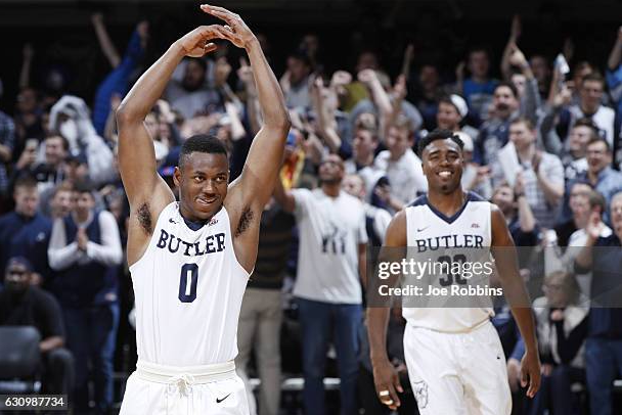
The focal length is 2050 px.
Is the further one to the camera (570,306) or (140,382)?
(570,306)

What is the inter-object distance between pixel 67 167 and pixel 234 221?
10.7 meters

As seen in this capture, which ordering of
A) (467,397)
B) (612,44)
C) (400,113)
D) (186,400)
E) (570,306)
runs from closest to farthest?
1. (186,400)
2. (467,397)
3. (570,306)
4. (400,113)
5. (612,44)

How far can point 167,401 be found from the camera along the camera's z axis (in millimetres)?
8279

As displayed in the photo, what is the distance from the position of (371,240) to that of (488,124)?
2157 mm

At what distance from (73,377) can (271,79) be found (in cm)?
801

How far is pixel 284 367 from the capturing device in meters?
17.3

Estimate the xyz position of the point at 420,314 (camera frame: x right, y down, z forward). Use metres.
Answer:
(0.61, 0.59, 11.37)

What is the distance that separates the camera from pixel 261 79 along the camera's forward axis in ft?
29.3

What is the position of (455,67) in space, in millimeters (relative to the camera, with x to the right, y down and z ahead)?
(1588, -1532, 22437)

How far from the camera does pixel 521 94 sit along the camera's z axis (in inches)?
743

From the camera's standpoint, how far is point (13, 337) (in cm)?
1616

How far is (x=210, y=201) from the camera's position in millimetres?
8581

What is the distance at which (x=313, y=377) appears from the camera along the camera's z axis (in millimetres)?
15939

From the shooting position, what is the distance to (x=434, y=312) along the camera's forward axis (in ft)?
37.1

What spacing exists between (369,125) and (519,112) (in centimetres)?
137

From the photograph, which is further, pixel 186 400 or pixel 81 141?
pixel 81 141

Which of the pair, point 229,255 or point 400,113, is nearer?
point 229,255

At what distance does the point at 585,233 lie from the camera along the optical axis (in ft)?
50.4

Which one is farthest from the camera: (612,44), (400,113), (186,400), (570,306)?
(612,44)

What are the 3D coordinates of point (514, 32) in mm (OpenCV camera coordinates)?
(2032, -1755, 20463)

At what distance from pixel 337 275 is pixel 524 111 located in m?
3.16

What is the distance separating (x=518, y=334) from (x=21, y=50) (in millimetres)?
11572
